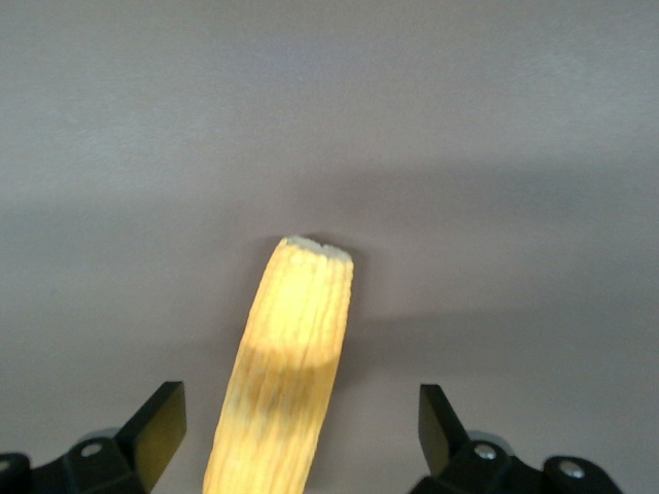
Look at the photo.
<question>What distance is there between the spot at (605, 222) and the corn located at (293, 351)?</question>
<answer>16.3 centimeters</answer>
<question>Camera-to-spot at (605, 222) range?</question>
<answer>19.4 centimeters</answer>
<question>For the corn located at (293, 351) and the spot at (64, 408), whose distance to the camera is larger?</question>
<answer>The spot at (64, 408)</answer>
<question>I need to know: is the spot at (208, 137) over 40 centimeters from the camera? Reply YES or NO.</question>
<answer>NO</answer>
